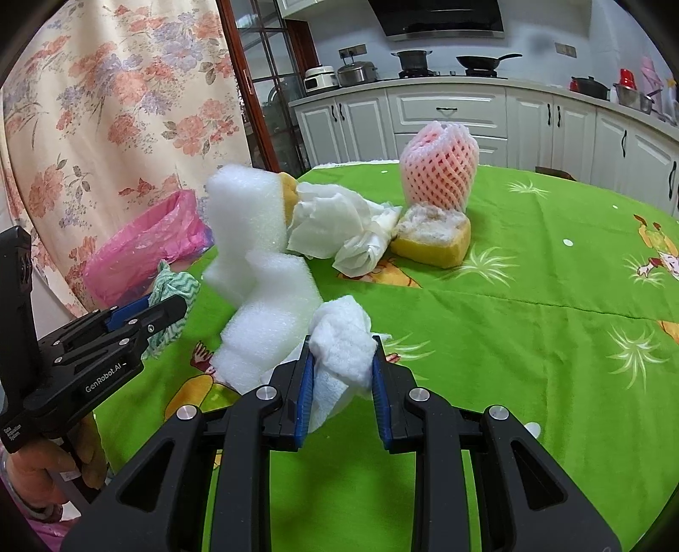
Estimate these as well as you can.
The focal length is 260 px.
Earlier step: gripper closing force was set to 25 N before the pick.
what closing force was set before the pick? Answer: 25 N
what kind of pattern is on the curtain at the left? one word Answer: Floral
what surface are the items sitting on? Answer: A table with a green printed tablecloth
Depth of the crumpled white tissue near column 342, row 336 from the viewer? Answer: Its depth is about 10.5 cm.
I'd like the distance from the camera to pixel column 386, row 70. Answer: 157.1 cm.
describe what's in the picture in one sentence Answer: A black gripper holds a crumpled white tissue over a green-covered table with white foam pieces, a pink foam net and other items, while a hand holds another gripper at the left and a kitchen counter is behind.
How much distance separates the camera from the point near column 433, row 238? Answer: 19.8 cm.
